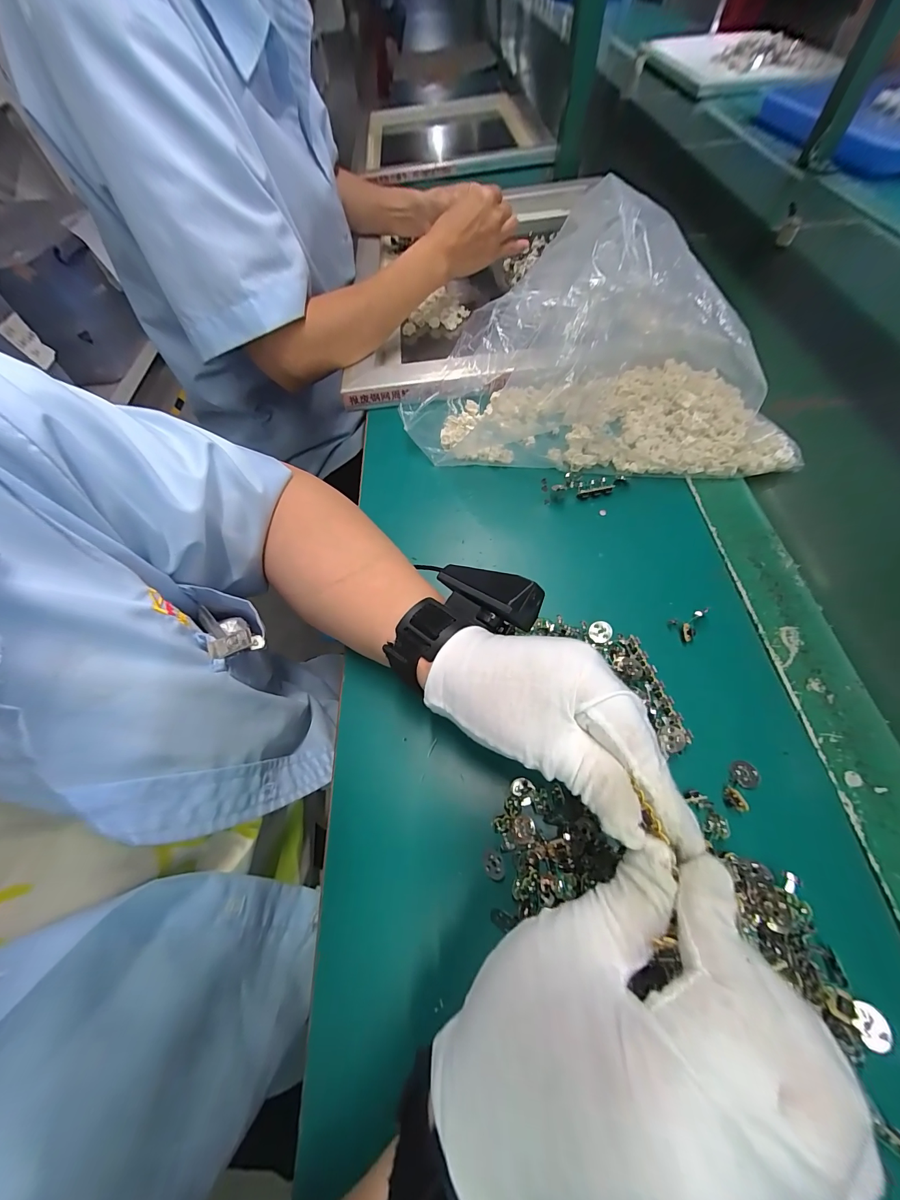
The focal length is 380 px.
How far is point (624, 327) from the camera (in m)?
0.259
